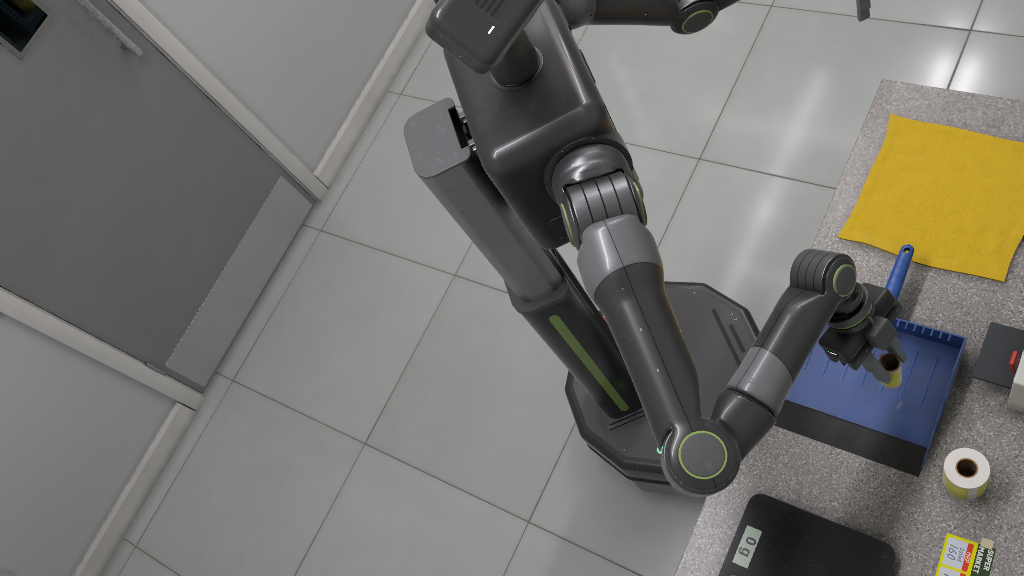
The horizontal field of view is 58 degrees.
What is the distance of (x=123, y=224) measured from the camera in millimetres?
2696

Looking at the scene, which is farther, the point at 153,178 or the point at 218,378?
the point at 218,378

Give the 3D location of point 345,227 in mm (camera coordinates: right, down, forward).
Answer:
(-586, -213, 3243)

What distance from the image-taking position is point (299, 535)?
2764mm

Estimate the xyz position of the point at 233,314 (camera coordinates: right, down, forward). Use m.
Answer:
(-0.952, 0.091, 3.148)

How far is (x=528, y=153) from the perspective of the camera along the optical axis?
1.267m

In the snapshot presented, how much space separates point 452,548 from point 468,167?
4.922 feet

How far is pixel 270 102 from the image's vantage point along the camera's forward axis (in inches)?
119.21

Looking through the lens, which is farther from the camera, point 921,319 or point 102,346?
point 102,346

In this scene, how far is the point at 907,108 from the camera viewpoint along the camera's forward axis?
5.365 feet

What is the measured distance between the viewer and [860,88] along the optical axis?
273.6 centimetres

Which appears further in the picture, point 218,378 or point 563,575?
point 218,378

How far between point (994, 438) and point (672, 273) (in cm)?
138.9

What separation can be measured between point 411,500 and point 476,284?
701 mm

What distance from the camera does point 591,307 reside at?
1.952 metres

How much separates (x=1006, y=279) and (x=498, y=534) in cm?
152.7

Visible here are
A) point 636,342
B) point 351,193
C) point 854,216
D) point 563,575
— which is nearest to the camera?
point 636,342

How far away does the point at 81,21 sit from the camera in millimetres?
2425

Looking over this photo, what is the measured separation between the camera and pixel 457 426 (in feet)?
8.959

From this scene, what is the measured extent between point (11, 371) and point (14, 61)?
0.836m

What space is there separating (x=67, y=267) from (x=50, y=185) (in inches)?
9.58

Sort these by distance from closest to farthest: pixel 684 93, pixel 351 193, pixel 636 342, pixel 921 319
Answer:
pixel 636 342
pixel 921 319
pixel 684 93
pixel 351 193

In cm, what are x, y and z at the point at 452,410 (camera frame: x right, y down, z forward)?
(-17.8, 36.7, 276.1)
